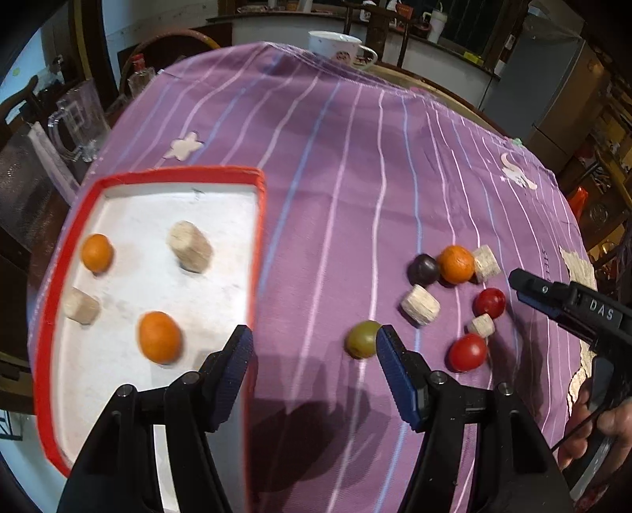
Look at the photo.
what's the real distance the red-rimmed tray seen at column 177, row 173 to the table seen at column 336, row 166
A rough figure will do. Tell me briefly.
Around 163 mm.
Hey, which is nearer the camera, the surface at column 449, row 109 or the surface at column 313, row 362? Tell me briefly.
The surface at column 313, row 362, it seems.
What distance is the green fruit seen at column 362, row 339 from the camera at? A rough figure will do. Answer in a sentence.
I'd estimate 157 mm.
Measure the straight-line distance from the surface at column 387, row 70 to the surface at column 520, row 265. A rough figure will do. Tell me briefly.
Around 748 mm.
What's the distance to the red-rimmed tray seen at column 177, row 173 from the camera position? A rough figure will do. Answer in a sentence.
Its depth is about 192 mm.
distance from camera to the table seen at column 336, row 166? A rough figure will do. Answer in a sentence.
The table seen at column 336, row 166 sits about 245 mm away.
